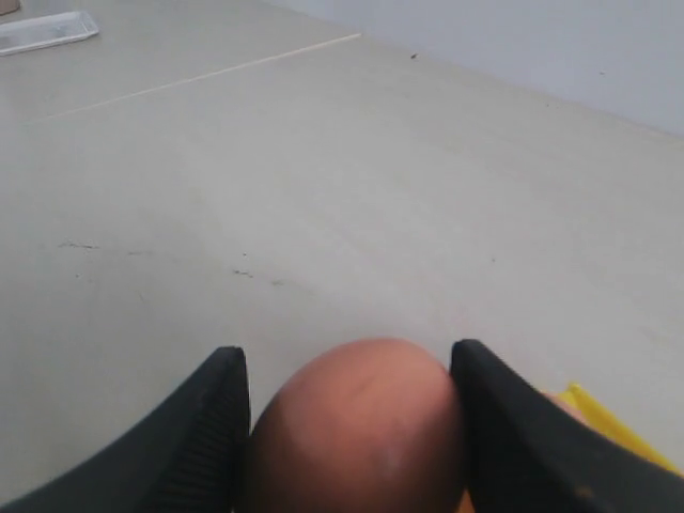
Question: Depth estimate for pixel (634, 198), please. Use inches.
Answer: Around 14.3 inches

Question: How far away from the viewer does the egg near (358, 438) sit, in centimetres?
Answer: Around 9.2 centimetres

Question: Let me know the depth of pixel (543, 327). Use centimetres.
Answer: Around 27.3 centimetres

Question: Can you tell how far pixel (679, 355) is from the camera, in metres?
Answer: Around 0.254 metres

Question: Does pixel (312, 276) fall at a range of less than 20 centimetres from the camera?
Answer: No

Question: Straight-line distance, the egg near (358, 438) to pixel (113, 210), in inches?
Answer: Around 13.8 inches

